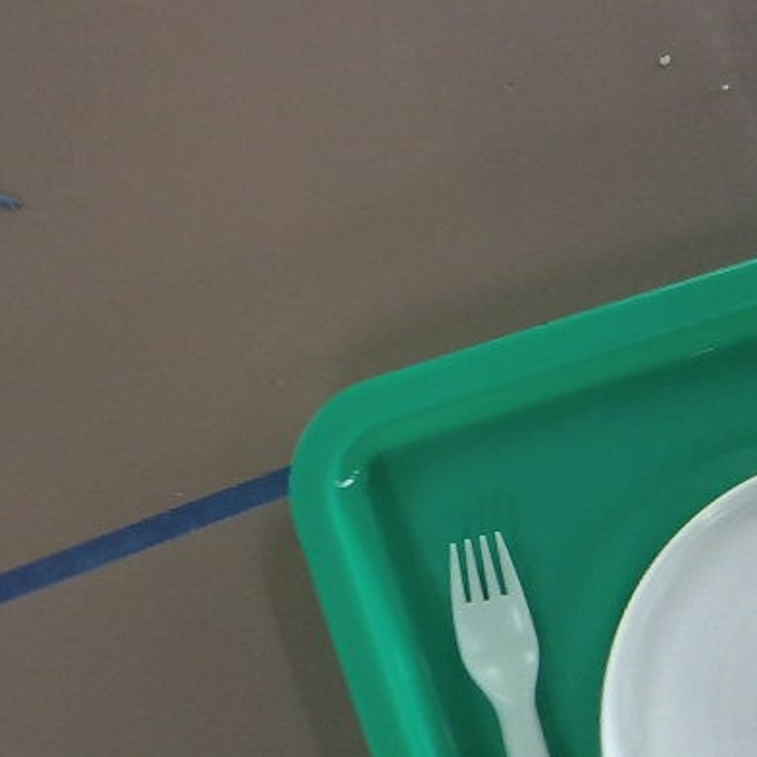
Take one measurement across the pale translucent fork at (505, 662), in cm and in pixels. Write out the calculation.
Physical span: about 2.4 cm
Edges: (468, 672), (538, 654)
Span in pixels = sqrt((538 - 468)^2 + (672 - 654)^2) = 72 px
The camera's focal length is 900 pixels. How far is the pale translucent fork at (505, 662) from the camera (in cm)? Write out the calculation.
Depth = focal length * physical span / span in pixels = 900 * 2.4 / 72 = 30.0 cm
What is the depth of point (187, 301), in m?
0.33
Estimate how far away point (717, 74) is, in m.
0.32
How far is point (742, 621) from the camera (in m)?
0.29
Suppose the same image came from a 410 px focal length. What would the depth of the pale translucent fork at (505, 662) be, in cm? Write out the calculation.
Depth = focal length * physical span / span in pixels = 410 * 2.4 / 72 = 13.7 cm
